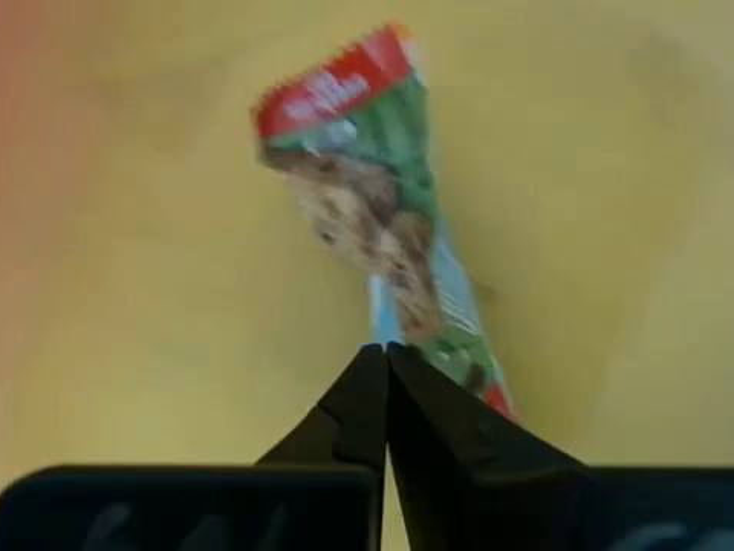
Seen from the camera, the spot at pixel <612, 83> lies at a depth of 131 millimeters.
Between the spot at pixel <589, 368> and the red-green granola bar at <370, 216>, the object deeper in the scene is the spot at pixel <589, 368>.
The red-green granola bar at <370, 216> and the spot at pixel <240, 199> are 47 millimeters apart.
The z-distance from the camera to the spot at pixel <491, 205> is 137 millimeters.
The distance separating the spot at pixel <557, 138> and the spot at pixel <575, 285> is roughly 39 millimeters.
